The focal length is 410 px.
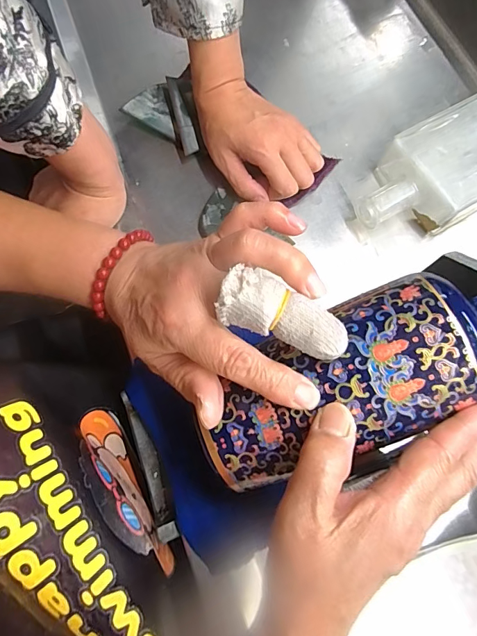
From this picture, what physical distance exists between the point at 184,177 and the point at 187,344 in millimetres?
237

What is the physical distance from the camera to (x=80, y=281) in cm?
26.4

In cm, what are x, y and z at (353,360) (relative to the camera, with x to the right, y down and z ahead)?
(6.0, 2.0, 21.4)

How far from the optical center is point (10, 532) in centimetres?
20.7

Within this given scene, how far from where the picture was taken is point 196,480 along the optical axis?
0.934ft

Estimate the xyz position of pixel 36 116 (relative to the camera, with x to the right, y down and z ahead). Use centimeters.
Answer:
(-12.5, -12.6, 24.3)

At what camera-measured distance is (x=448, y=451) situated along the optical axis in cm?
20.3

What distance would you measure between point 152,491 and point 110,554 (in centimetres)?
7.1

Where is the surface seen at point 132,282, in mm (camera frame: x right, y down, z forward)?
(-63, -23, 245)

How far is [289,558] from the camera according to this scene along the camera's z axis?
192 millimetres

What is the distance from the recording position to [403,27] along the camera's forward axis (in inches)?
17.20

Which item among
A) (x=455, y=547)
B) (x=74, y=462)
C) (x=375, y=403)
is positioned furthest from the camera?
(x=455, y=547)

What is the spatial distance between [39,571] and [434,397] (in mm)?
207

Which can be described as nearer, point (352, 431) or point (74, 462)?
point (352, 431)

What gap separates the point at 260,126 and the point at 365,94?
16.3cm

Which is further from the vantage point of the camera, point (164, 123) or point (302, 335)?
point (164, 123)

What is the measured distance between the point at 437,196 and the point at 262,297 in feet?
0.783

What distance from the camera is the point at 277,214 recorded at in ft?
0.698

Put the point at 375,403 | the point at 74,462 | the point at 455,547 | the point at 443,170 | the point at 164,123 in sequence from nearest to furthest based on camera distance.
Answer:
1. the point at 375,403
2. the point at 74,462
3. the point at 455,547
4. the point at 443,170
5. the point at 164,123

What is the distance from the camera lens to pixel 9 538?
0.206m

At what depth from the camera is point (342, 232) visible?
38.6 cm

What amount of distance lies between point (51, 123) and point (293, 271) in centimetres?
18.7

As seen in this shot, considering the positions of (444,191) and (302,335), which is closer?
(302,335)
